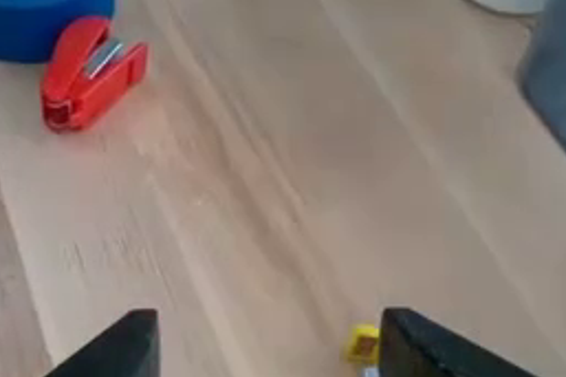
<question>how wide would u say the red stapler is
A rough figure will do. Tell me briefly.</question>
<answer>Maybe 2 cm.</answer>
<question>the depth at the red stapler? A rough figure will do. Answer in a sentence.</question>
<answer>It's roughly 23 cm from the lens.</answer>
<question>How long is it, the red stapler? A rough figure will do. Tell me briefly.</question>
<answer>Somewhere around 4 cm.</answer>
